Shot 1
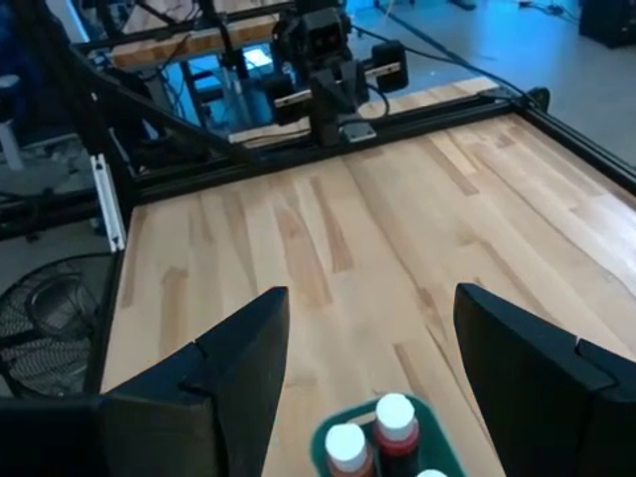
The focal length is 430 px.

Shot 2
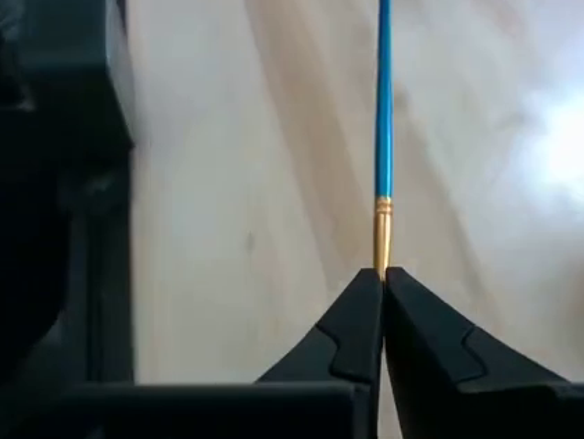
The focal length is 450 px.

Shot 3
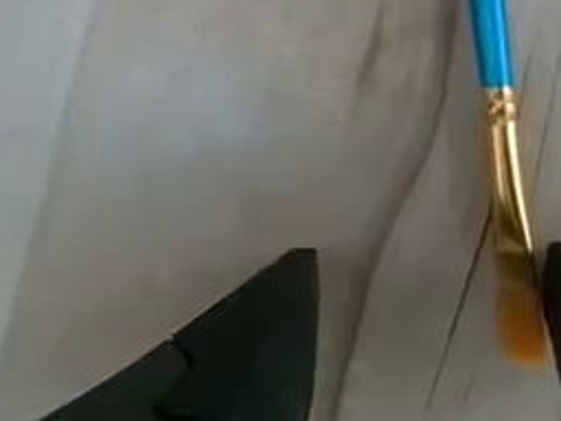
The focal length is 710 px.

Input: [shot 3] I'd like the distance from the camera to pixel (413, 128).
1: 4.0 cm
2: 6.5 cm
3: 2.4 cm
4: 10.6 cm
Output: 4
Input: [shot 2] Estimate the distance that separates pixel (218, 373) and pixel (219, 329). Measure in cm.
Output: 1.5 cm
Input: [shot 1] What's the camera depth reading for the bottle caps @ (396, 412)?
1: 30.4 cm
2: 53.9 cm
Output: 1
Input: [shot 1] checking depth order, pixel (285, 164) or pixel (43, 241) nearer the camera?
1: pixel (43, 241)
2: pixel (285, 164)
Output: 2
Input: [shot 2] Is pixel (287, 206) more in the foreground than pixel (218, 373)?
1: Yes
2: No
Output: 2
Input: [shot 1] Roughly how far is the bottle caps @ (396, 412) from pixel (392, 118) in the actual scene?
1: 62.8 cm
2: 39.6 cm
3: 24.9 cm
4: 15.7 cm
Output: 1
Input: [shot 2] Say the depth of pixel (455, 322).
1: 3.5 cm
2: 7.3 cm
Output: 2
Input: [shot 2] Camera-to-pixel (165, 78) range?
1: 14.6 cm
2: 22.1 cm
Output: 2
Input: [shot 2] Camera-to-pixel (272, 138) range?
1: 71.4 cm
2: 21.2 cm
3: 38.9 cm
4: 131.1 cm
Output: 2
